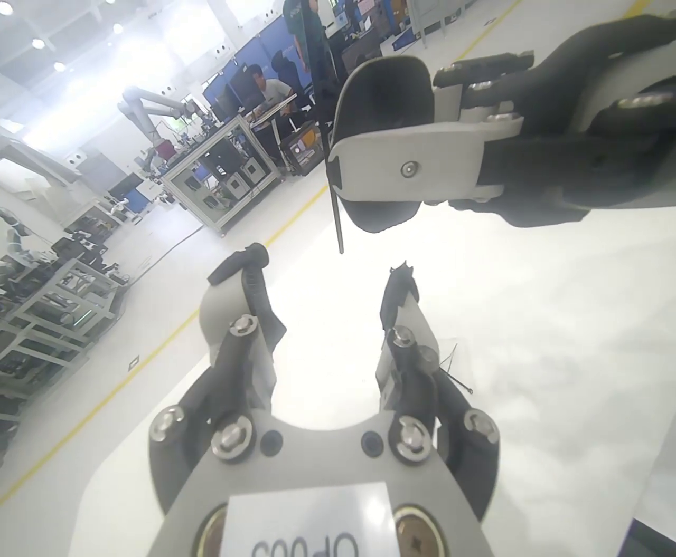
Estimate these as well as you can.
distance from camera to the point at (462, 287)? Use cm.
35.0 cm
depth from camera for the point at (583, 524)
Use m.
0.182 m
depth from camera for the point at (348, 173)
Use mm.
87 mm
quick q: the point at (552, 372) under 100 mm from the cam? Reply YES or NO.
NO
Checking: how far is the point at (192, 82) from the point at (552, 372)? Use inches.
246.9 in
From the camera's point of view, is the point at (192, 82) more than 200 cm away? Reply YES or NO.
YES
